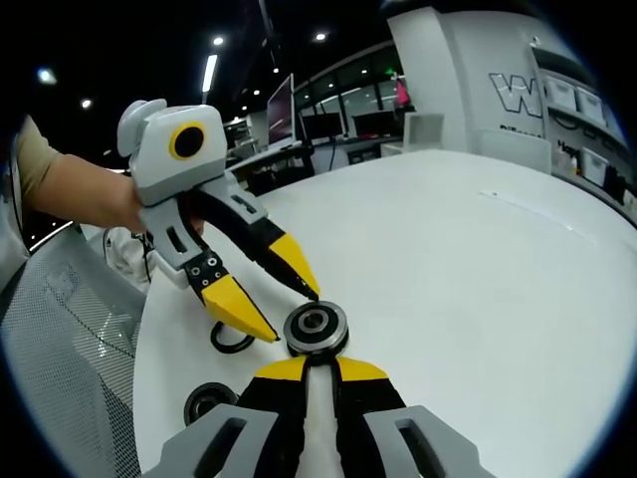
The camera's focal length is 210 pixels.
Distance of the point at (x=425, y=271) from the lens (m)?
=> 0.174m.
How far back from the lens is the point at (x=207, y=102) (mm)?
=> 2763mm.
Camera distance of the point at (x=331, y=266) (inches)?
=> 8.3in.
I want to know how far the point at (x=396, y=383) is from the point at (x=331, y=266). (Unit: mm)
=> 132mm.
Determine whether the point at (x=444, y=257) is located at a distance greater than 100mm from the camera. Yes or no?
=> Yes.
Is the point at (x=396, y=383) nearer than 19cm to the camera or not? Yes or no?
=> Yes.
